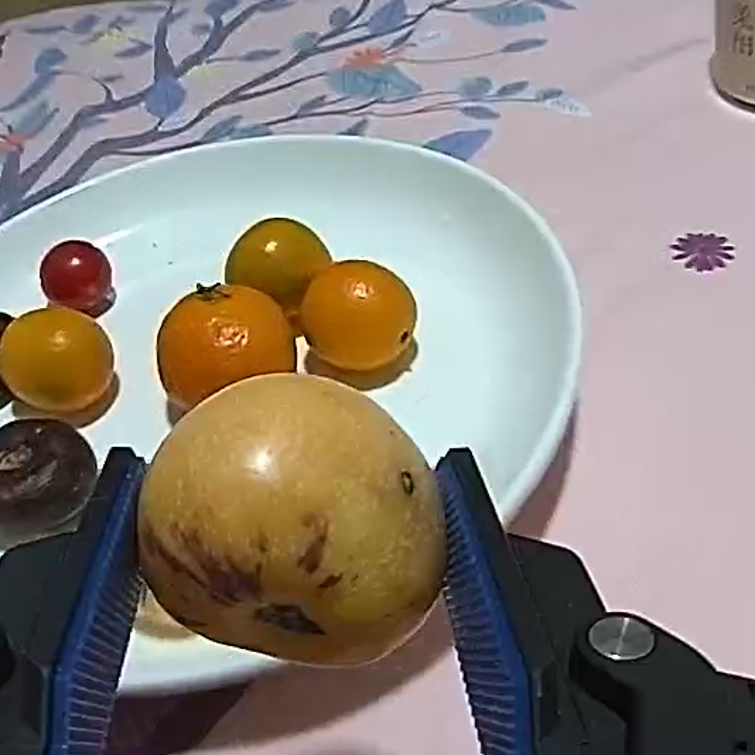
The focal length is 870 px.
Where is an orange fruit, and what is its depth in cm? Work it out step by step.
Pixel: (221, 332)
Edge pixels: (156, 359), (286, 315)
Size in pixels = √((286 - 156)² + (359 - 315)²) = 137 px
Real size ≈ 4.3 cm
Depth = focal length · real size / size in pixels = 870 · 4.3 / 137 = 27.3 cm
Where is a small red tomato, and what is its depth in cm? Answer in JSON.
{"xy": [72, 274], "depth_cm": 33.5}
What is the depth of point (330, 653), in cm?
10.0
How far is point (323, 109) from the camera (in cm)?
47.1
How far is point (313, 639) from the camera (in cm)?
9.8
